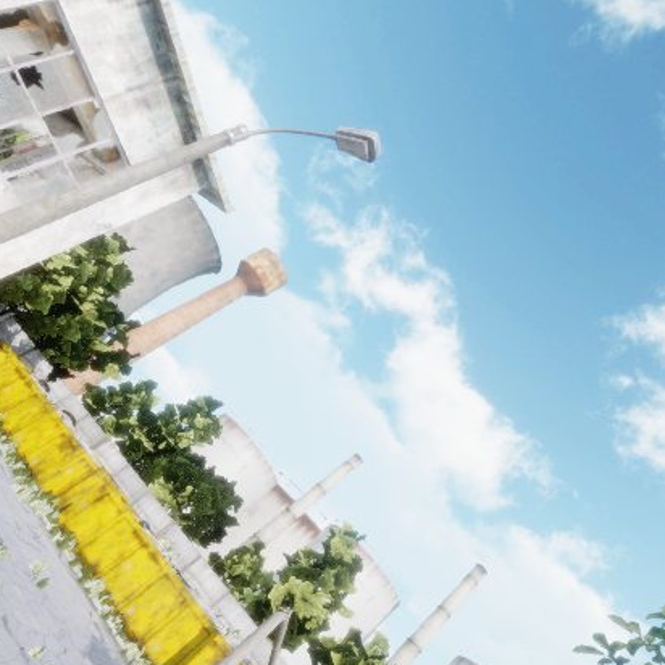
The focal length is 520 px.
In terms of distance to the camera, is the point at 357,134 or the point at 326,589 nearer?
the point at 357,134

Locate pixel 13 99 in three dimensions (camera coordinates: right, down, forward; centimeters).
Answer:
(-1096, -800, 2103)

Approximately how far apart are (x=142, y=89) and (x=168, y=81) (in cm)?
68

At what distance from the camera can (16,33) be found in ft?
46.8

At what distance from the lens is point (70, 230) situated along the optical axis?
14054mm

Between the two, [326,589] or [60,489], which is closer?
[60,489]

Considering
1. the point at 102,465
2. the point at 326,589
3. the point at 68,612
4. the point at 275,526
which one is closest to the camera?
the point at 68,612

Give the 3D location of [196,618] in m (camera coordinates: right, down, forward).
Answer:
(-5.26, 11.39, 20.21)

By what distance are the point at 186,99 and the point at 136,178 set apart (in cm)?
548

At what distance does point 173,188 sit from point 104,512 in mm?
16306

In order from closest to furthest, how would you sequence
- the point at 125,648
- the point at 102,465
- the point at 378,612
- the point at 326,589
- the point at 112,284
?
1. the point at 125,648
2. the point at 326,589
3. the point at 102,465
4. the point at 112,284
5. the point at 378,612

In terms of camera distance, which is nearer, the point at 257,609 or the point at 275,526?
the point at 257,609

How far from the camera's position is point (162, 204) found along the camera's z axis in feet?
49.9

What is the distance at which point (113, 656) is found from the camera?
55.7ft

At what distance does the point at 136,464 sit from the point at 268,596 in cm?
1667

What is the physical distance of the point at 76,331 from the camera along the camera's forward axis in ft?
118

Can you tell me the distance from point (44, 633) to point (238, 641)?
930cm

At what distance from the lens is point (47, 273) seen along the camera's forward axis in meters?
29.0

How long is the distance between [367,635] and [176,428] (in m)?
36.7

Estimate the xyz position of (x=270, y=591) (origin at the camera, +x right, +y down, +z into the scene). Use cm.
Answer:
(-336, 1471, 2845)

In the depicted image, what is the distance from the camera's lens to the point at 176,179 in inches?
597

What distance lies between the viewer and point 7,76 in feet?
74.7

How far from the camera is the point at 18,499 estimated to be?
21.5 metres
